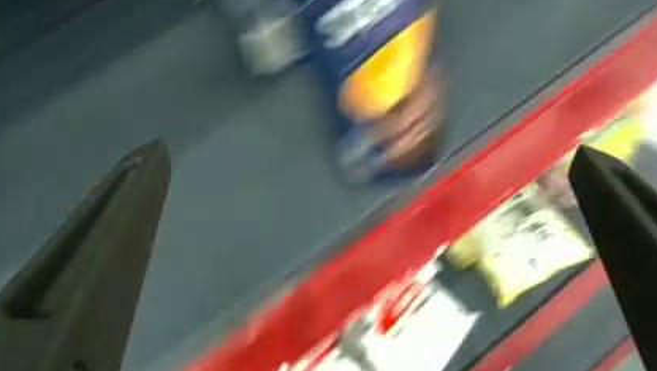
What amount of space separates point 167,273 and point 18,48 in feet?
0.824

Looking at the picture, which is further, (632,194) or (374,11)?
(374,11)

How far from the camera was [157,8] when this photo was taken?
0.468 metres

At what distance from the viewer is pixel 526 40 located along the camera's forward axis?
353mm

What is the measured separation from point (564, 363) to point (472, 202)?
0.825 metres

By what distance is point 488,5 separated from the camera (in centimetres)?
38.7

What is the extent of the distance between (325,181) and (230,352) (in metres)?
0.114

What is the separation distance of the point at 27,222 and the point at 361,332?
405mm

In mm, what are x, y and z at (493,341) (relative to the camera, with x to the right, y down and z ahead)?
(205, 195, 653)

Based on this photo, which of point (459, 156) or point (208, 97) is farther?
point (208, 97)

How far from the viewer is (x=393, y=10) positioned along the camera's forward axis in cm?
21.3

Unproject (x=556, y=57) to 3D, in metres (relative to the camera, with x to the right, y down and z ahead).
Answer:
(0.146, -0.082, 0.336)

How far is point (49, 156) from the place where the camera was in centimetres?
42.3

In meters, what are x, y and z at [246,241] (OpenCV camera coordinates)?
(-0.050, 0.034, 0.316)

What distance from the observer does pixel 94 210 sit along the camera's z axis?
0.101 meters

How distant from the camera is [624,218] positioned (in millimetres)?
105

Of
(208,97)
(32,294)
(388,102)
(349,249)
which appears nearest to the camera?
(32,294)

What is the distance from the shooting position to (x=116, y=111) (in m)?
0.432

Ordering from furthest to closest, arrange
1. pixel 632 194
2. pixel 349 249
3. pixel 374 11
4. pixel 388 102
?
pixel 349 249 > pixel 388 102 > pixel 374 11 > pixel 632 194

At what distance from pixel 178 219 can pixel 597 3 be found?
318mm

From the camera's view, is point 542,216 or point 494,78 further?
point 542,216

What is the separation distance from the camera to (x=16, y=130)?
457mm

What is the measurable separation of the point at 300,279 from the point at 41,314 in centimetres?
21.5
